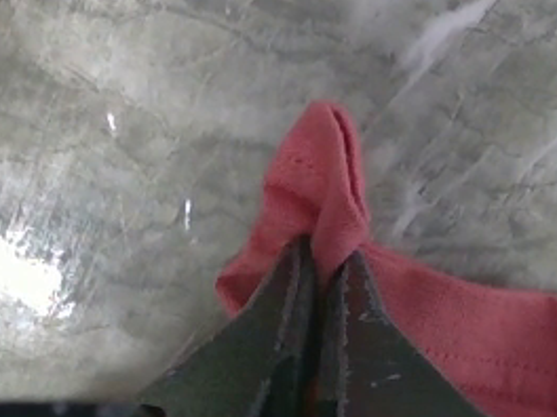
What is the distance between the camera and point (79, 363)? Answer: The depth is 0.158 m.
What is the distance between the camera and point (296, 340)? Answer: The depth is 0.101 m.
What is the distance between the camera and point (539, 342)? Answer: The depth is 0.161 m.
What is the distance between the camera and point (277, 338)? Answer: The depth is 0.100 m.
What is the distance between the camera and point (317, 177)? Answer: The depth is 0.143 m.
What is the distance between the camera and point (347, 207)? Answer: The depth is 0.139 m.
